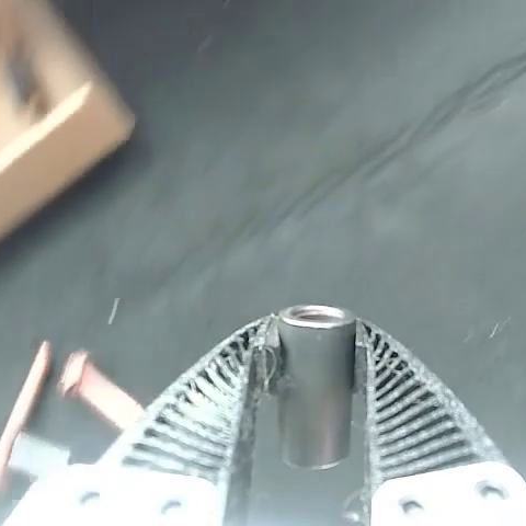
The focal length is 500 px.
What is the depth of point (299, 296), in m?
0.265
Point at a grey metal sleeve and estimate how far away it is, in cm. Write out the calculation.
Pixel: (316, 396)
Opposite edges: (283, 386), (354, 387)
Size in pixels = √((354 - 283)² + (387 - 386)²) = 71 px
Real size ≈ 1.8 cm
Depth = focal length × real size / size in pixels = 500 × 1.8 / 71 = 12.7 cm
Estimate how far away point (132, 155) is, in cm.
31.7
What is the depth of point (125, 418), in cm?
26.4
